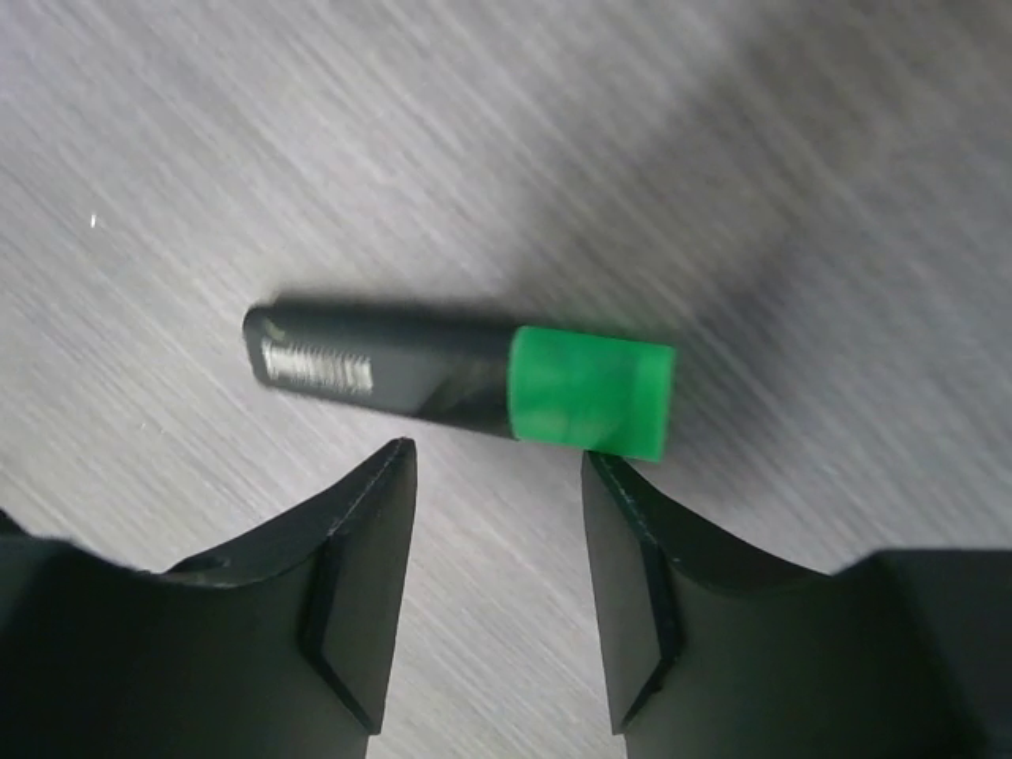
Q: I'd like to know the width of the green-ended marker seen at (525, 383).
A: 2.4 cm
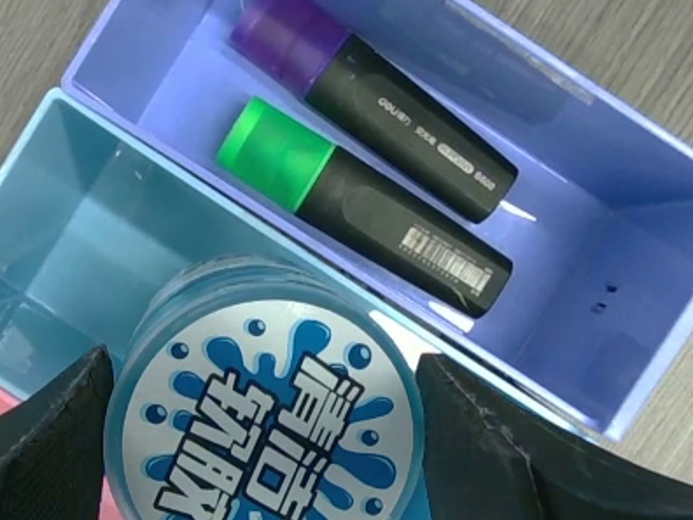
Q: I'd like to know the width of the purple-ended marker seen at (282, 30).
A: 2.6 cm
